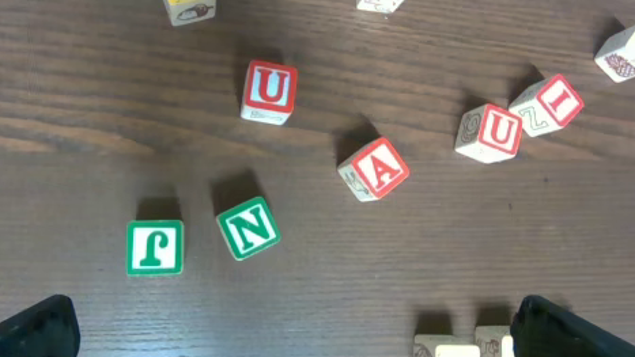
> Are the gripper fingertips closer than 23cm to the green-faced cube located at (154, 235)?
yep
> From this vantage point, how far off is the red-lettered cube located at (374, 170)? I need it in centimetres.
Maybe 27.9cm.
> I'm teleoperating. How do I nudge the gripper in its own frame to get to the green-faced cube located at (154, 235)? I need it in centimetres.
Move 7.7cm left, 7.3cm down and 13.5cm forward.
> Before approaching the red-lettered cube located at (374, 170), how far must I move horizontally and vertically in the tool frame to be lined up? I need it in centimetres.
It's 5.3cm right and 5.3cm down.
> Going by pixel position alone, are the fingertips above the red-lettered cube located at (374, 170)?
Nope.
